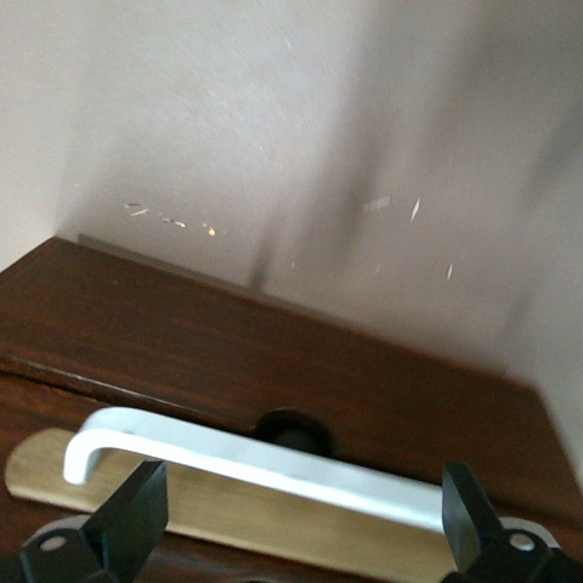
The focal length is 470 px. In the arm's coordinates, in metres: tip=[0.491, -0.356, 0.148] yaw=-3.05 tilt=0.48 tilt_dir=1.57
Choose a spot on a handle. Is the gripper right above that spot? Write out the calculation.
Handle: pixel (307, 469)
Spot straight below the gripper: (306, 466)
Offset right in the image ≈ 0.000 m
Offset up in the image ≈ -0.005 m
Image right, in the arm's axes = (cos(yaw), sin(yaw)) = (cos(-3.05), sin(-3.05)) = (-0.996, -0.091)
Image up, in the arm's axes = (-sin(yaw), cos(yaw)) = (0.091, -0.996)
Move = offset right * image right + offset up * image up = 0.000 * (-0.996, -0.091) + (-0.005) * (0.091, -0.996) = (0.000, 0.005) m
New position = tip + move = (0.491, -0.356) + (0.000, 0.005) = (0.491, -0.351) m
Distance to move = sqrt(0.000^2 + 0.005^2) = 0.005 m
Lined up (within 0.02 m)? 0.005 < 0.02, so yes
